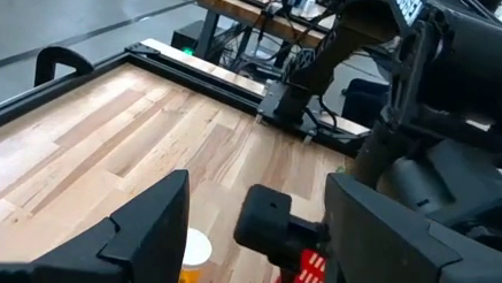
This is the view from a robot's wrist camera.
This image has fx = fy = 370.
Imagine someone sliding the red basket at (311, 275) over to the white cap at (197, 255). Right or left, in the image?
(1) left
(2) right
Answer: 1
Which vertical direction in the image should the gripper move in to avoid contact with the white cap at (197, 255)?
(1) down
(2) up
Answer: 2
